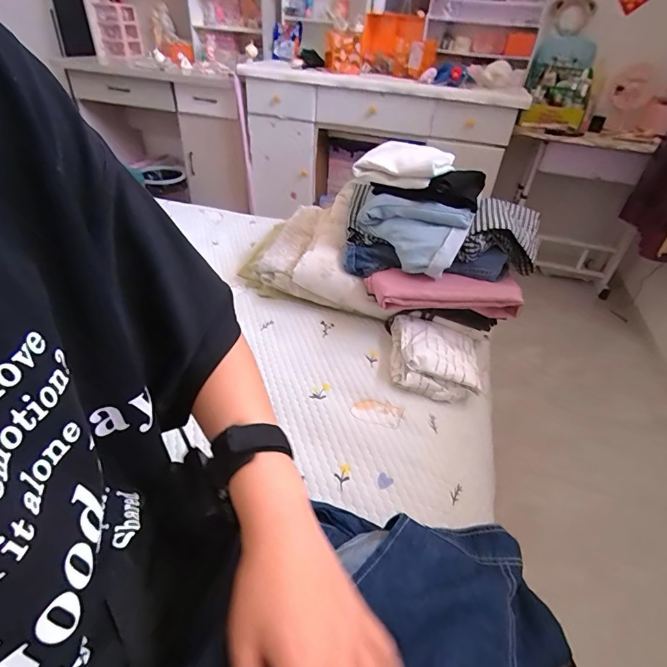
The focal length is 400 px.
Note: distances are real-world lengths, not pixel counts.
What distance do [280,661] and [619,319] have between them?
1937 mm

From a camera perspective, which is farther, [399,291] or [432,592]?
[399,291]

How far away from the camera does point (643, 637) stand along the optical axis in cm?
85.4

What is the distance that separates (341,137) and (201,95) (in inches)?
24.56

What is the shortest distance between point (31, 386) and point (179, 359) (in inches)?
5.23

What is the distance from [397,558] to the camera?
34.8cm

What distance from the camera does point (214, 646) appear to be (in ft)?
0.910

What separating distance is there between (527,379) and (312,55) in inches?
63.29

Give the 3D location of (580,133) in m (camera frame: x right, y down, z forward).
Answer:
(0.986, -0.799, 1.584)

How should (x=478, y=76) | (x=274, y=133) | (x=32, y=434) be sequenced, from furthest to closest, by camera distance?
(x=274, y=133), (x=478, y=76), (x=32, y=434)

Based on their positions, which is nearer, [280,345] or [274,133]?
[280,345]

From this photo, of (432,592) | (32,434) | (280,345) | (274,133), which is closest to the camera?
(32,434)

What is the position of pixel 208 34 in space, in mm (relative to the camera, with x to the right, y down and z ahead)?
(-574, -1366, 1817)

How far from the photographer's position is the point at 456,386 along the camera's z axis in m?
0.662

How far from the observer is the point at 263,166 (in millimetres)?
1779

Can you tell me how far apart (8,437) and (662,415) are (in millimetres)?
1571

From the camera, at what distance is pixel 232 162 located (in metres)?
1.816

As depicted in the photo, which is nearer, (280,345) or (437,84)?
(280,345)

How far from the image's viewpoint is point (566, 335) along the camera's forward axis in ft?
5.349

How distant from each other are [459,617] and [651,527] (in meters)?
1.039

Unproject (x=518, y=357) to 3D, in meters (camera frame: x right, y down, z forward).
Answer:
(0.658, 0.084, 1.410)

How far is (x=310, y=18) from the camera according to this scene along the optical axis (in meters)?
1.741

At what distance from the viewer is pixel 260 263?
0.841 m
